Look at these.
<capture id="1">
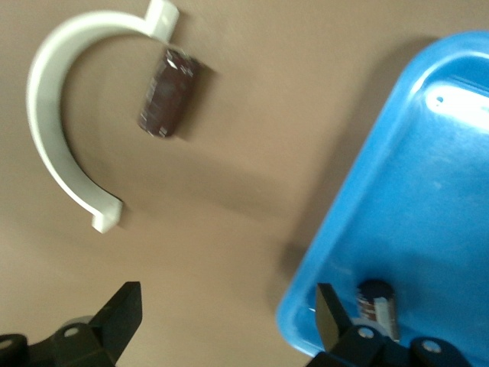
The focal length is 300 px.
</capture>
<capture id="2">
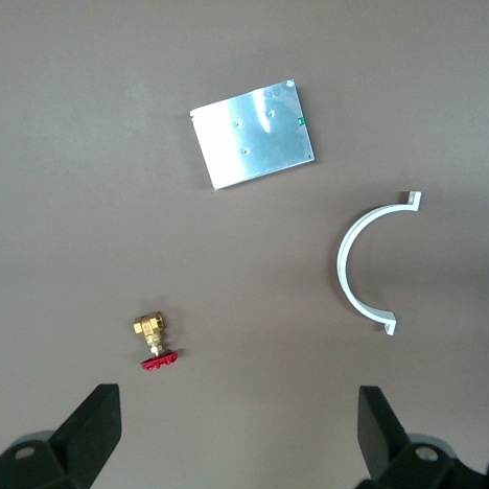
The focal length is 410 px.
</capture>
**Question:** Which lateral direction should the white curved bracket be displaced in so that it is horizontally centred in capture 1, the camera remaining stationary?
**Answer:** Right

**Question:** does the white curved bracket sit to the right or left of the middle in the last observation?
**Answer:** Right

